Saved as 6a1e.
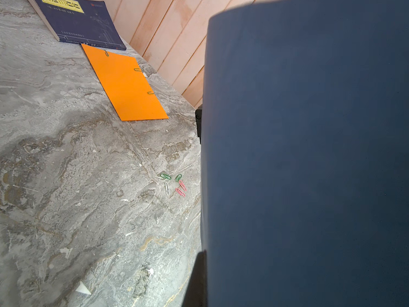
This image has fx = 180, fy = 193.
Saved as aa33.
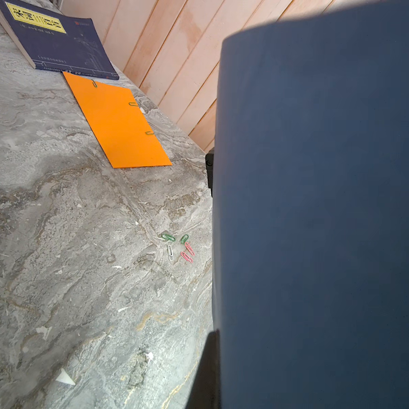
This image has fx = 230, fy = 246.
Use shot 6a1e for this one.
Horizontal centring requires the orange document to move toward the right.
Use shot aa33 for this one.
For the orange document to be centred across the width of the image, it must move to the right.
